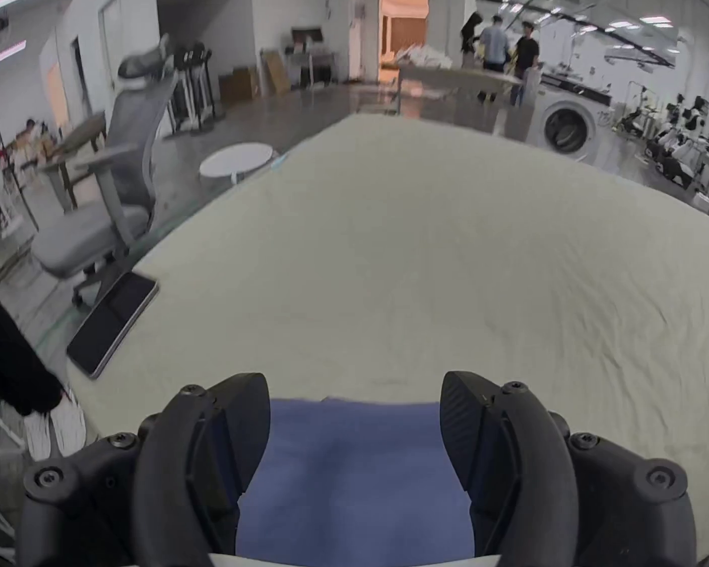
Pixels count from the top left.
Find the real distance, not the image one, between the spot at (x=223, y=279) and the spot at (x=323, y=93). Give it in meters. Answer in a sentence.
The segment joining the spot at (x=223, y=279) and the spot at (x=323, y=93) has a length of 5.267 m.
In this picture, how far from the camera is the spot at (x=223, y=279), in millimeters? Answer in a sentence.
In camera coordinates, the spot at (x=223, y=279) has a depth of 354 mm.
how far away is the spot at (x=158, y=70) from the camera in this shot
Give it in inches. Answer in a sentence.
The spot at (x=158, y=70) sits 29.3 in from the camera.
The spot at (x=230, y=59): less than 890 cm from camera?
Yes.
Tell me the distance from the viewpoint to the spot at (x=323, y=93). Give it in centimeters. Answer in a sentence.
The spot at (x=323, y=93) has a depth from the camera of 435.4 cm.
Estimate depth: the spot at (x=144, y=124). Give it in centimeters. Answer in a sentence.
Looking through the camera, the spot at (x=144, y=124) is about 76.7 cm away.
